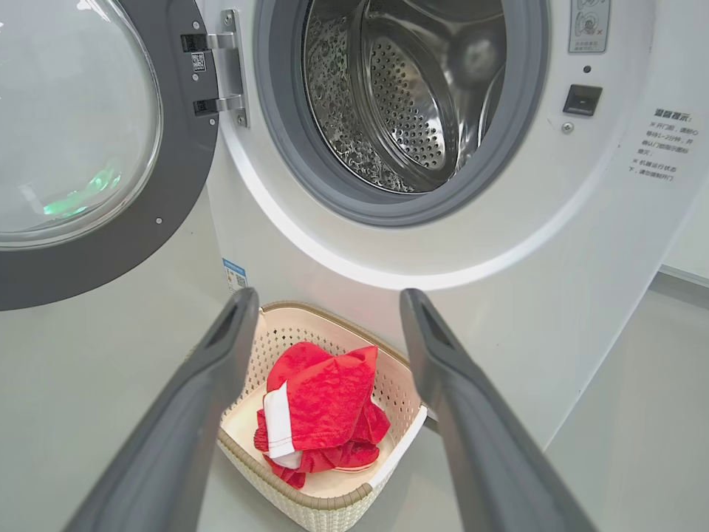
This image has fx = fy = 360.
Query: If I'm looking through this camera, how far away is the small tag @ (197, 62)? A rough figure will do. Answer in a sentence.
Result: It's 42 cm away.
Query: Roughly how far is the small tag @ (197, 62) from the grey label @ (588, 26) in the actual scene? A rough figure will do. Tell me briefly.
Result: Close to 39 cm.
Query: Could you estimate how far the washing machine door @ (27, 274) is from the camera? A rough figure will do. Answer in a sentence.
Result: I'd say 35 cm.
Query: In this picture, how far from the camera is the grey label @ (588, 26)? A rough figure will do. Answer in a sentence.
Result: That's 28 cm.
